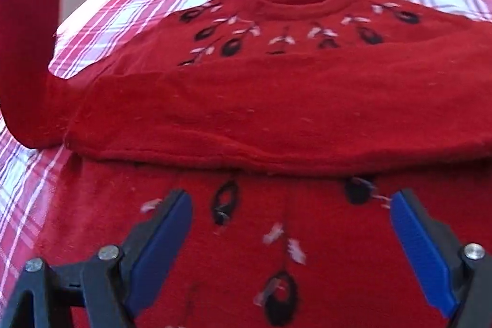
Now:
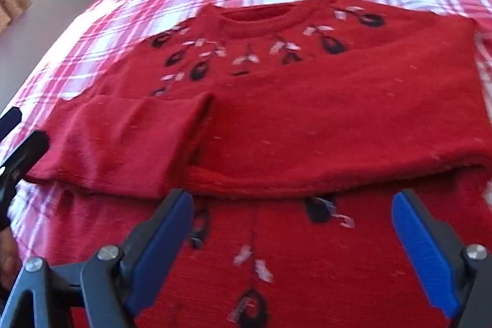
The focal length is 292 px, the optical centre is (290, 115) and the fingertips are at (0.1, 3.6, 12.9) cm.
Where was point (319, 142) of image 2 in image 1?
[362, 123]
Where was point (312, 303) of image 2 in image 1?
[350, 288]
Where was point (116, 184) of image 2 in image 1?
[134, 151]
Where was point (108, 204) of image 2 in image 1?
[123, 172]
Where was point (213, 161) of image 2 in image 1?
[247, 134]
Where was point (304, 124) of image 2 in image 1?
[346, 106]
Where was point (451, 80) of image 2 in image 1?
out of view
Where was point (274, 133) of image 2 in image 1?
[315, 111]
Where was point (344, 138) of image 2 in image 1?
[389, 121]
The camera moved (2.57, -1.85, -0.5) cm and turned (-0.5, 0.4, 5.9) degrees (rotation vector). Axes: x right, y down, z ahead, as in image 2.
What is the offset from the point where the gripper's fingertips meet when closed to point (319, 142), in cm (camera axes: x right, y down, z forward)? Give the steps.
Match in image 1: (362, 123)
Lens distortion: small
Without the rotation = (362, 123) rotated by (0.5, -0.4, -5.9) degrees = (360, 113)
Parallax in x = 360 - 319 = 41 px
Pixels from centre = 360 - 290 = 70 px
Depth = (focal length * move right - pixels from centre * move ahead) / parallax = (292 * 2.57 - 70 * (-0.5)) / 41 = (750.44 - (-35)) / 41 = 785.44 / 41 = 19.2 cm
Right of the camera = (x - centre x) * depth / focal length = (319 - 290) * 19.2 / 292 = 1.9 cm
Down from the camera = (y - centre y) * depth / focal length = (142 - 115) * 19.2 / 292 = 1.8 cm
Offset = (right, down, depth) - fingertips = (1.9, 1.8, 19.2) - (0.1, 3.6, 12.9) = (1.8, -1.8, 6.3) cm
Between the fingers? no
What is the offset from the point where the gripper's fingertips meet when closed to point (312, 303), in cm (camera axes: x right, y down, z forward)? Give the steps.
Match in image 1: (350, 288)
Lens distortion: too large to triangulate
Estimated depth ≈ 13.1 cm
Right of the camera ≈ 1.2 cm
Down from the camera ≈ 10.0 cm
Offset = (right, down, depth) - fingertips = (1.2, 10.0, 13.1) - (0.1, 3.6, 12.9) = (1.1, 6.4, 0.2) cm
Between the fingers? no
